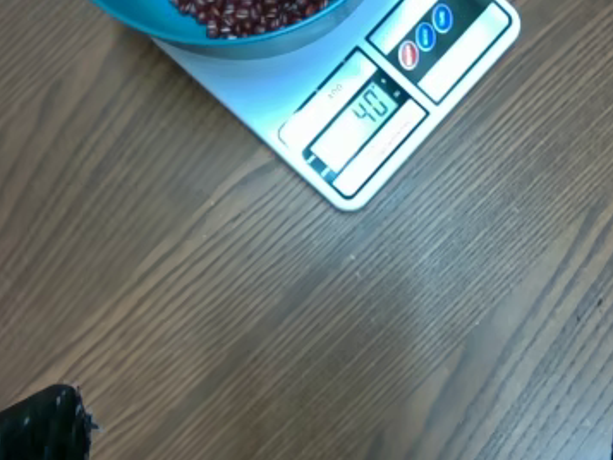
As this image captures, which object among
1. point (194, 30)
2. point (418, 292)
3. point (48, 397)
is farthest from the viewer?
point (418, 292)

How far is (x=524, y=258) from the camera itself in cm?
31.2

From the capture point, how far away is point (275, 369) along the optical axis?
32.3 centimetres

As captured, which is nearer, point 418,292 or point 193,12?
point 193,12

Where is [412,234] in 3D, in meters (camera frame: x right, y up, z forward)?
(0.062, -0.002, 0.320)

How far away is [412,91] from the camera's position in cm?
30.8

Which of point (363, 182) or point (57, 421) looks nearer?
point (57, 421)

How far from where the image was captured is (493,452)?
1.008 ft

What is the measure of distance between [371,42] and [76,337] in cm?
23.9

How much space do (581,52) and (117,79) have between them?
278mm

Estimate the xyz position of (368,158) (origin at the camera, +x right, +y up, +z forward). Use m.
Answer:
(0.035, 0.040, 0.309)

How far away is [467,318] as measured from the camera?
31.3 centimetres

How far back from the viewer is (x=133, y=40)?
345 mm

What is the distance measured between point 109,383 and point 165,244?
0.281ft

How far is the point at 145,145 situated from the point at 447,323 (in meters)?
0.206

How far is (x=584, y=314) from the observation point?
306 mm

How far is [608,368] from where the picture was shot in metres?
0.303

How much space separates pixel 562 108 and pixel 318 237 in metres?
0.163

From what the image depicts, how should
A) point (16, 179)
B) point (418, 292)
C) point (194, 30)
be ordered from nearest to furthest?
point (194, 30) → point (418, 292) → point (16, 179)

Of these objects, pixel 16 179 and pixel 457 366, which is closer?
pixel 457 366

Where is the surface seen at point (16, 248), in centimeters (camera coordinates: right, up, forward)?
(-16.9, -1.0, 34.4)

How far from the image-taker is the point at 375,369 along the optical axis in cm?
31.7

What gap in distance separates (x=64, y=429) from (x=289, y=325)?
0.233 meters
